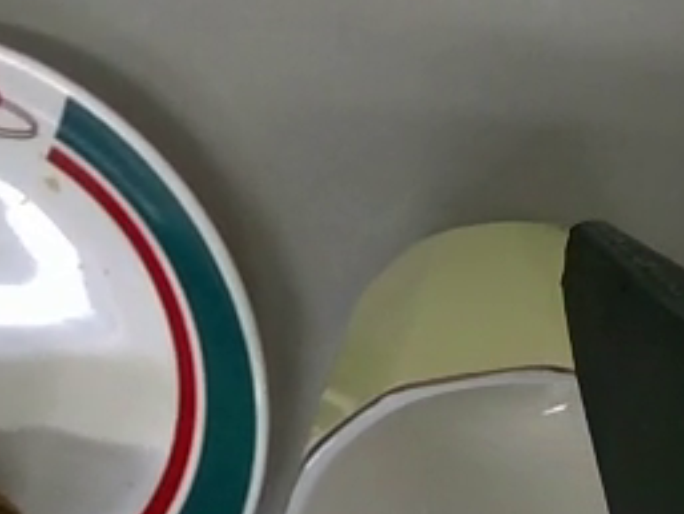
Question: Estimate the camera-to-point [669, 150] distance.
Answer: Around 258 mm

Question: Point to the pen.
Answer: Not in frame

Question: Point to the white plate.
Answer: [203, 355]

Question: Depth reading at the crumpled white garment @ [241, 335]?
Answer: Not in view

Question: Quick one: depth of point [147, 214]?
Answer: Around 267 mm

